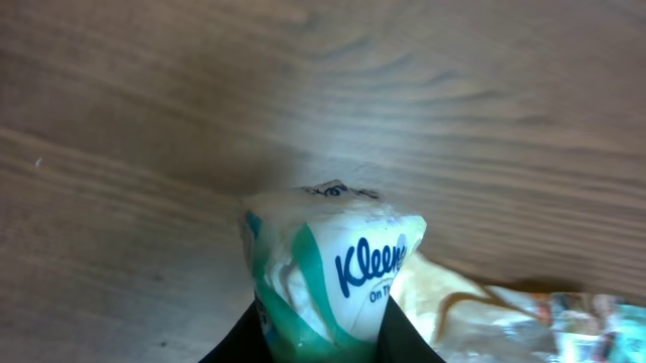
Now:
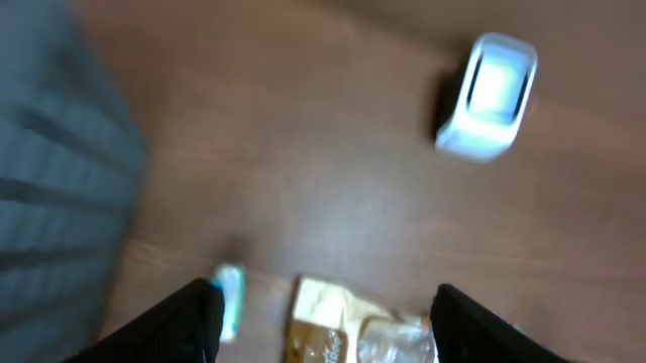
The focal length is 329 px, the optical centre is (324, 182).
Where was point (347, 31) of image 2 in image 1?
out of view
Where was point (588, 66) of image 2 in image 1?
out of view
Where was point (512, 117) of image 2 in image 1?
out of view
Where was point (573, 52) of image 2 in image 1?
out of view
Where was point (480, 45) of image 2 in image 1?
out of view
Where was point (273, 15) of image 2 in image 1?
out of view
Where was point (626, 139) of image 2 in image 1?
out of view
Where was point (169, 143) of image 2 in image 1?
out of view
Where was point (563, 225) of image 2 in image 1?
out of view
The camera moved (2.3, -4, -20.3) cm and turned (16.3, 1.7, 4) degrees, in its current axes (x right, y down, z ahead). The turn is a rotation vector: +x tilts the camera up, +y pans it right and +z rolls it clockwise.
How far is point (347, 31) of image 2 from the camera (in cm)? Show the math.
Match in image 1: out of view, so can't triangulate
Depth by eye ≈ 47.8 cm
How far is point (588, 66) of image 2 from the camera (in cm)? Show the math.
Match in image 1: out of view, so can't triangulate
Depth by eye ≈ 54.2 cm
